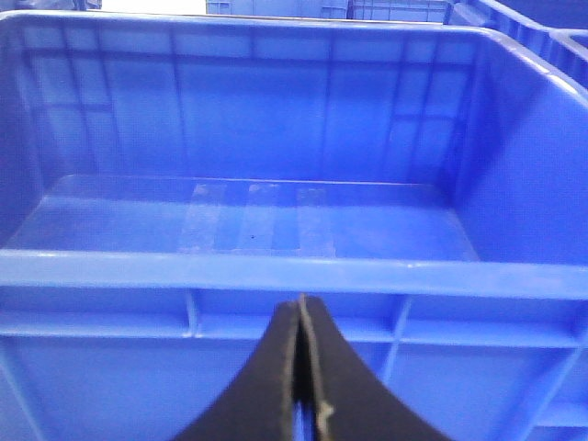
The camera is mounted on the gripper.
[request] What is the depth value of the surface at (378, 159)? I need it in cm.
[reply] 43.8 cm
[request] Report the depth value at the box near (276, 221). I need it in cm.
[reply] 40.2 cm
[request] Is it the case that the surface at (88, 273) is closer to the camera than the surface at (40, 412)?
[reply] yep
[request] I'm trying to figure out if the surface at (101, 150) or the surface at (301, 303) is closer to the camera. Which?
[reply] the surface at (301, 303)
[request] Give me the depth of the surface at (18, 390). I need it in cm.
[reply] 16.9 cm
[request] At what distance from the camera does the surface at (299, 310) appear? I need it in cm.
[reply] 10.5 cm
